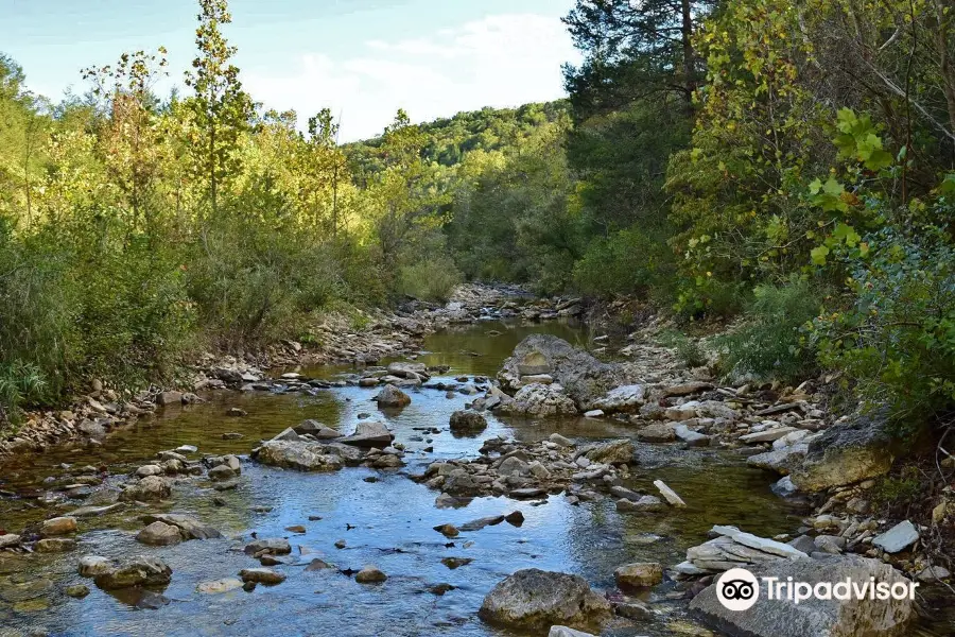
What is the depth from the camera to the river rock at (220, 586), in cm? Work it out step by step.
Opposite edges: (197, 590), (242, 582)
Real span across the view ≈ 34.4 cm
Apparent span = √((242 - 197)² + (590 - 582)²) = 46 px
Focal length ≈ 810 px
Distance = focal length · real span / apparent span = 810 · 34.4 / 46 = 605.7 cm
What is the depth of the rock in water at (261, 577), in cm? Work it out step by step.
Opposite edges: (239, 576), (285, 576)
Real span across the view ≈ 35.1 cm
Apparent span = 285 - 239 = 46 px
Distance = focal length · real span / apparent span = 810 · 35.1 / 46 = 618.1 cm
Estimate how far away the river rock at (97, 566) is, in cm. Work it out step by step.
Opposite edges: (77, 565), (112, 567)
Real span across the view ≈ 27.1 cm
Apparent span = √((112 - 77)² + (567 - 565)²) = 35 px
Distance = focal length · real span / apparent span = 810 · 27.1 / 35 = 627.2 cm
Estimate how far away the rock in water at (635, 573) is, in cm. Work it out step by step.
Opposite edges: (614, 576), (663, 574)
Real span across the view ≈ 37.4 cm
Apparent span = √((663 - 614)² + (576 - 574)²) = 49 px
Distance = focal length · real span / apparent span = 810 · 37.4 / 49 = 618.2 cm
